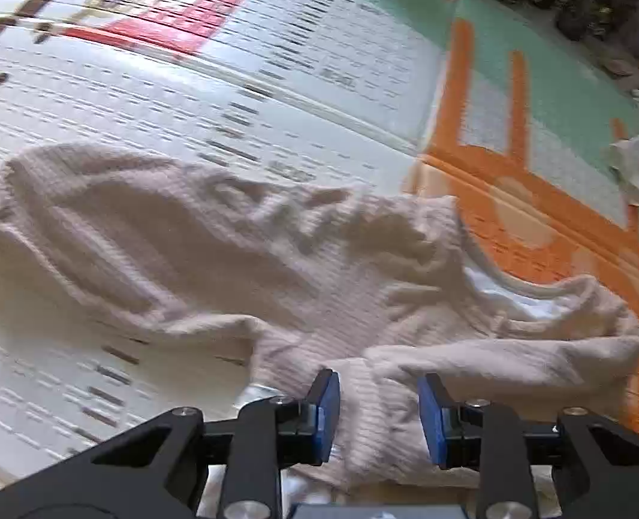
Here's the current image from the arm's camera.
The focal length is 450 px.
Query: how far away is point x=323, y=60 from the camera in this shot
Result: 31.9 cm.
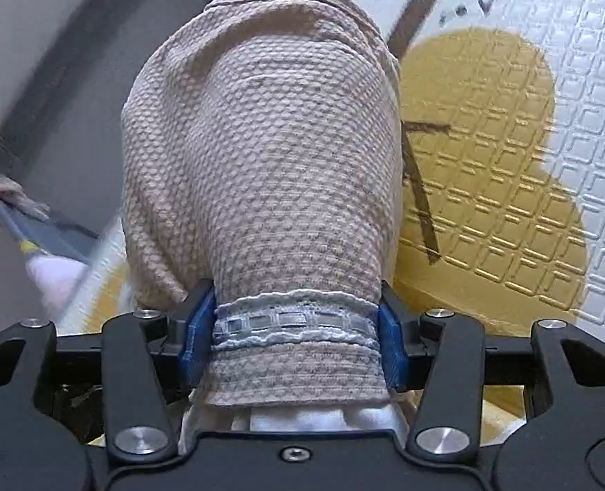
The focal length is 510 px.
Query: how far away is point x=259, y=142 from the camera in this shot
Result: 13.6 cm.
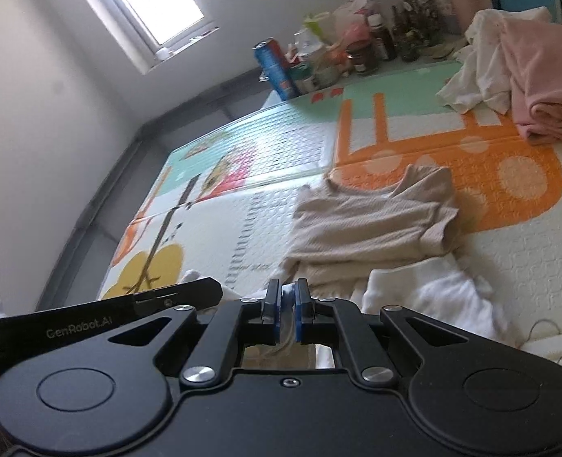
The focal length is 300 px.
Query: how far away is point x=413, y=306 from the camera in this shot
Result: 23.8 cm.
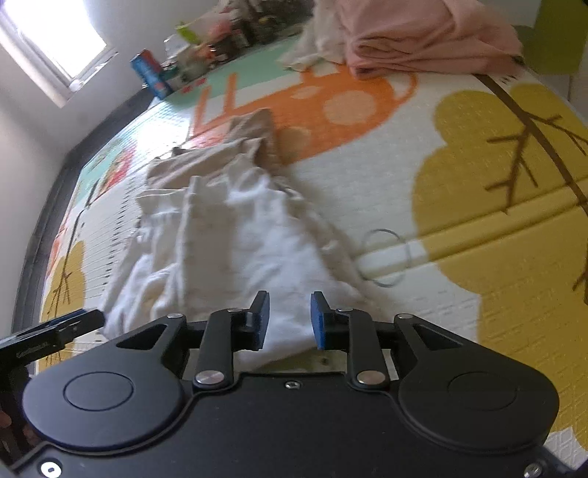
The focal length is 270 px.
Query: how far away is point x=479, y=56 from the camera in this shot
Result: 24.7 cm.
